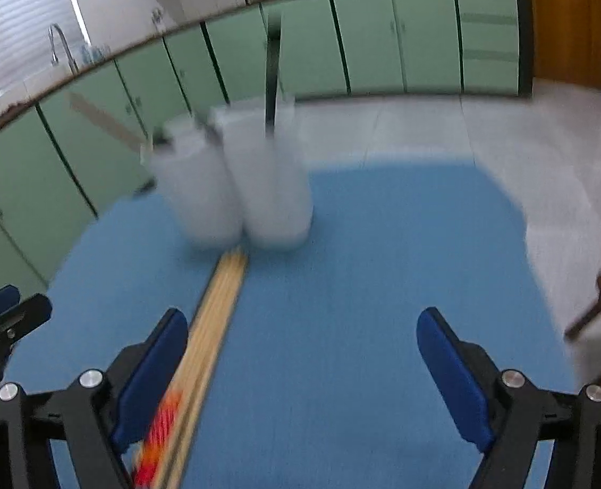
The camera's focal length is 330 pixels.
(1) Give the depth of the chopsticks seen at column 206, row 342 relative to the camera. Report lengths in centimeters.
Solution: Roughly 24.5 centimeters
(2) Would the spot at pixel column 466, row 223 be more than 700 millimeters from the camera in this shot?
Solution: No
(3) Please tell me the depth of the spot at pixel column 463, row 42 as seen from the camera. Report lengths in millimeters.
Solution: Roughly 1421 millimeters
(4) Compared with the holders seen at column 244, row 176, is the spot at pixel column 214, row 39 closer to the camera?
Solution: No
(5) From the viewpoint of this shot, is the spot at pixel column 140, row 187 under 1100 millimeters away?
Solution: No
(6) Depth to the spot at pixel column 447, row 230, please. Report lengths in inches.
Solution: Roughly 11.1 inches
